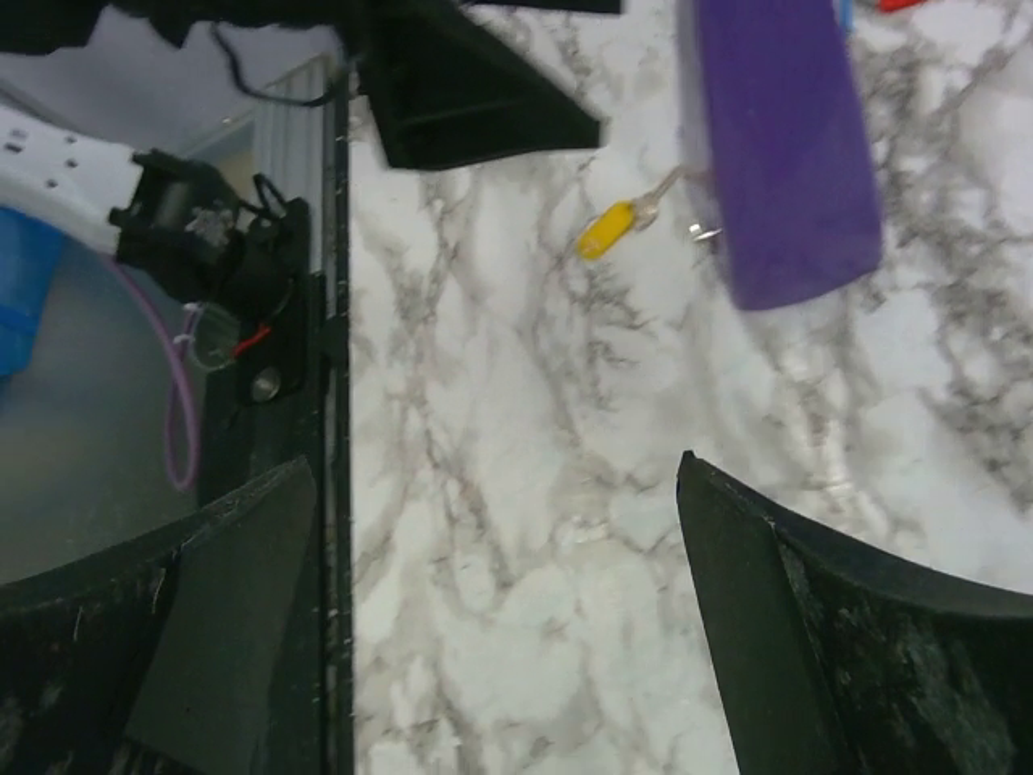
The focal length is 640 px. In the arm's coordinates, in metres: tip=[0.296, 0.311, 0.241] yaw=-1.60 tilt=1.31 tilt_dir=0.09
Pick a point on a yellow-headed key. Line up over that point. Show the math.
Yellow-headed key: pixel (615, 222)
Spot straight below the gripper: (677, 582)
Offset right in the picture ≈ -0.015 m
Offset up in the picture ≈ 0.236 m
Picture right, in the arm's axes = (cos(yaw), sin(yaw)) = (cos(-1.60), sin(-1.60)) = (-0.029, -1.000)
Picture up, in the arm's axes = (-sin(yaw), cos(yaw)) = (1.000, -0.029)
Move = offset right × picture right + offset up × picture up = -0.015 × (-0.029, -1.000) + 0.236 × (1.000, -0.029) = (0.236, 0.008) m
Goal = tip + move = (0.296, 0.311) + (0.236, 0.008) = (0.532, 0.319) m
Distance to move = √(0.236² + 0.008²) = 0.236 m
Lined up to begin with (within 0.02 m)? 0.236 ≥ 0.02, so no
